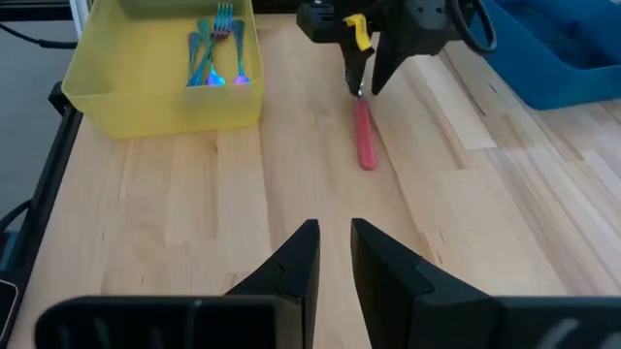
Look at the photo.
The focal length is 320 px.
Q1. I need to know if pixel (151, 253) is closer than 16 cm to the camera. (Y/N)
A1. N

Q2. How far apart, point to point, are pixel (38, 111) and pixel (593, 40), in centimeters?
A2. They're about 77.3 cm apart.

Q3. Which one is more in the foreground, pixel (18, 238) or pixel (593, 40)?
A3. Pixel (18, 238).

Q4. How much distance separates the camera from pixel (27, 220), in centimeters?
A4. I'd say 28.0 cm.

